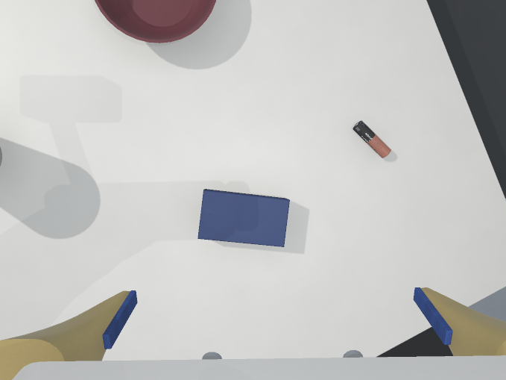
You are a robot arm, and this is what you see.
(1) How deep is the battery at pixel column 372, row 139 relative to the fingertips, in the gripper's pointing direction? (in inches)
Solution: Along the tool axis, the battery at pixel column 372, row 139 sits beyond the tool tip by 11.1in.
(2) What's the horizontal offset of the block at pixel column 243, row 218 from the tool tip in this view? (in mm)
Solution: With respect to the gripper tips, the lateral displacement of the block at pixel column 243, row 218 is 27mm to the left.
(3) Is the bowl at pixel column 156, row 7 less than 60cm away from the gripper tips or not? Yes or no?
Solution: Yes
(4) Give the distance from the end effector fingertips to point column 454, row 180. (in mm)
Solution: Straight-line range from the fingertips to point column 454, row 180: 378mm.
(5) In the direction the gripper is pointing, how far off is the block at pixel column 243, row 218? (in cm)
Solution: The forward offset of the block at pixel column 243, row 218 from the gripper's fingertips along the tool axis is 23.1cm.
